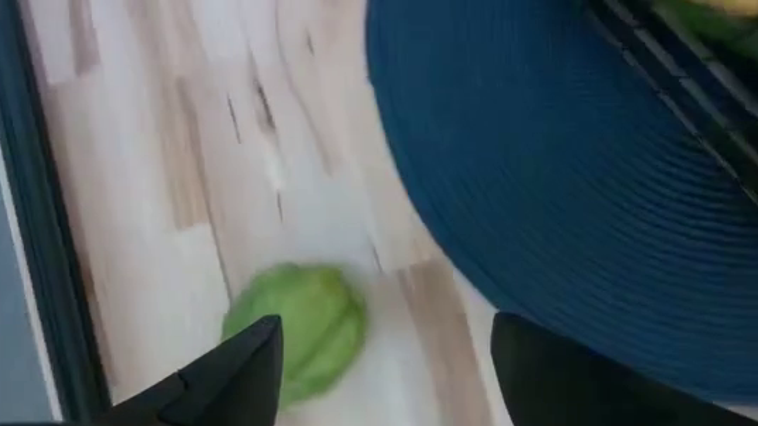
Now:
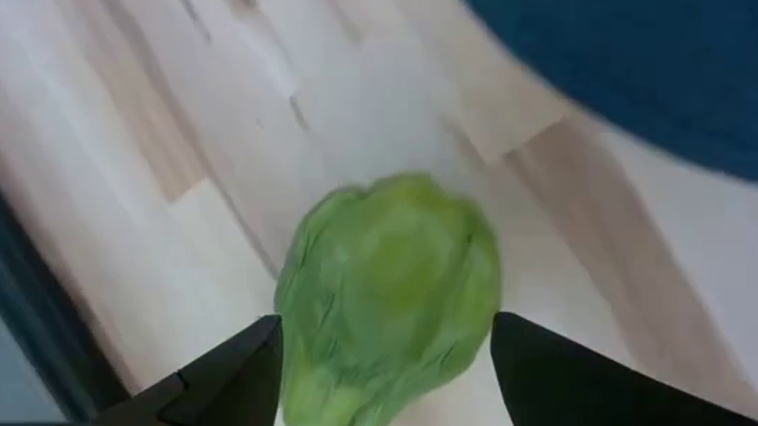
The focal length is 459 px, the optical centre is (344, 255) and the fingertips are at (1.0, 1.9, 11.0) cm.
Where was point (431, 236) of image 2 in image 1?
[323, 305]
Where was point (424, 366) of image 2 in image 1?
[301, 383]
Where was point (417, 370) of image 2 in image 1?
[297, 385]
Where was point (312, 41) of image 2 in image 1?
[302, 162]
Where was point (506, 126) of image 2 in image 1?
[401, 252]
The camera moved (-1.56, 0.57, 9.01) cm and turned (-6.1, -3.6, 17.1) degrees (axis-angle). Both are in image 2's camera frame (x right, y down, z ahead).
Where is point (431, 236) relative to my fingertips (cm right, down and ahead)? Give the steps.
Match in image 1: (323, 305)
Lens distortion: small
Without the rotation = (323, 305) rotated by (6.1, 3.6, -17.1) degrees = (360, 256)
Shift in x = 360 - 431 = -71 px
Pixels from centre = 360 - 344 = 16 px
Depth = (focal length * move right - pixels from centre * move ahead) / shift = (459 * (-1.56) - 16 * 9.01) / (-71) = (-716.04 - 144.16) / (-71) = -860.2 / (-71) = 12.1 cm
Right of the camera = (x - centre x) * depth / focal length = (431 - 344) * 12.1 / 459 = 2.3 cm
Down from the camera = (y - centre y) * depth / focal length = (236 - 255) * 12.1 / 459 = -0.5 cm
Offset = (right, down, depth) - fingertips = (2.3, -0.5, 12.1) - (1.0, 1.9, 11.0) = (1.3, -2.4, 1.1) cm
Would closing now pinch that exact spot? no
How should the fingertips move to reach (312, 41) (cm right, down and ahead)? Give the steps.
Match in image 1: (302, 162)
Lens distortion: small
Without the rotation = (302, 162) rotated by (6.1, 3.6, -17.1) degrees = (297, 124)
Shift in y = 124 - 41 = 83 px
Pixels from centre = 124 - 255 = -131 px
Depth = (focal length * move down - pixels from centre * move ahead) / shift = (459 * 0.57 - (-131) * 9.01) / 83 = (261.63 - (-1180.31)) / 83 = 1441.94 / 83 = 17.4 cm
Right of the camera = (x - centre x) * depth / focal length = (312 - 344) * 17.4 / 459 = -1.2 cm
Down from the camera = (y - centre y) * depth / focal length = (41 - 255) * 17.4 / 459 = -8.1 cm
Offset = (right, down, depth) - fingertips = (-1.2, -8.1, 17.4) - (1.0, 1.9, 11.0) = (-2.2, -10.0, 6.4) cm
Would closing now pinch that exact spot? no
